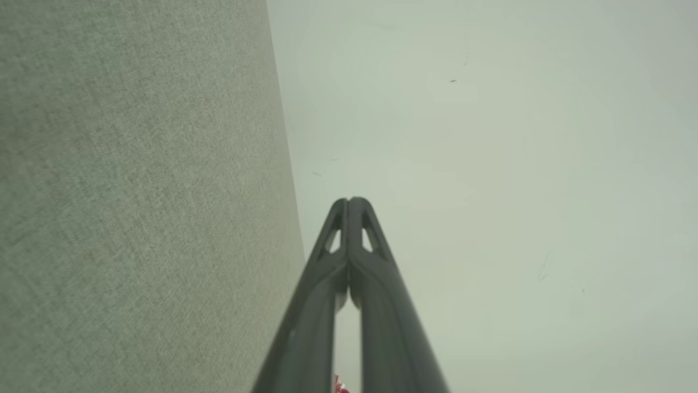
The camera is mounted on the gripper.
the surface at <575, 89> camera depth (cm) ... 43.2
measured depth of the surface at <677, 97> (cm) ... 42.3
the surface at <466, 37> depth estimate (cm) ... 42.0
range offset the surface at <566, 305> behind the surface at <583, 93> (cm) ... 11.7
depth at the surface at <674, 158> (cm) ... 44.9
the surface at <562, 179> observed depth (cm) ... 47.3
